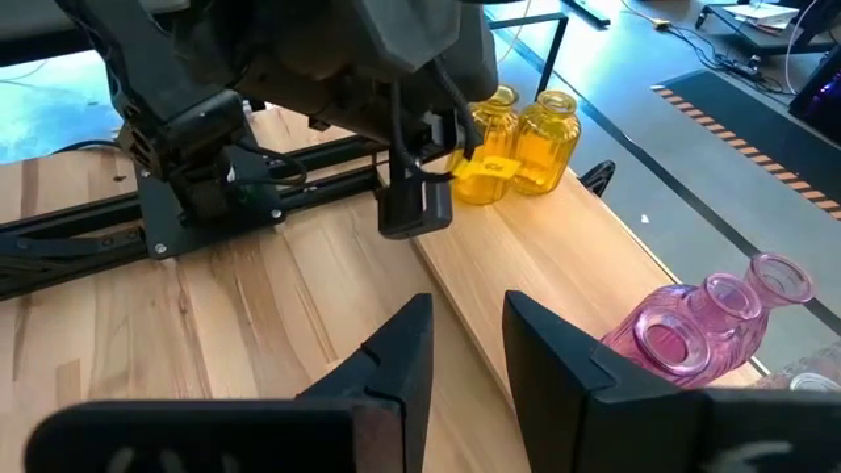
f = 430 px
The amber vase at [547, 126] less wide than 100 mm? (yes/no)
yes
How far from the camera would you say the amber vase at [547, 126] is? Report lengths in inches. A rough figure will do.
15 in
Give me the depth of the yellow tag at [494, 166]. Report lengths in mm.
399 mm
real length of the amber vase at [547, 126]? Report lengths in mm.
99 mm
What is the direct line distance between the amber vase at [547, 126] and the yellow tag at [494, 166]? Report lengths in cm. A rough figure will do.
6 cm
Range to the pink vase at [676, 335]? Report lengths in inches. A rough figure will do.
8 in
